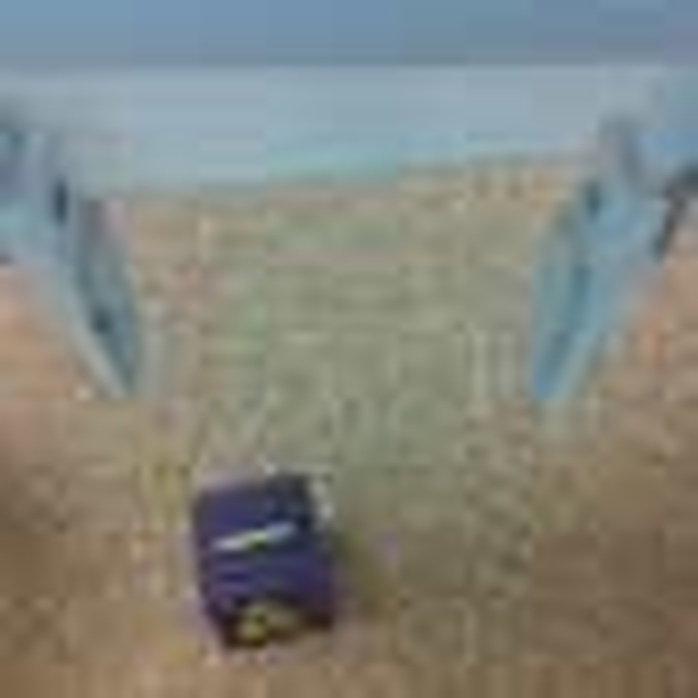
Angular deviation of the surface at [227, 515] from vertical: 88 degrees
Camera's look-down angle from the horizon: 52 degrees
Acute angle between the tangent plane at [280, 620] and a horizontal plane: 89 degrees
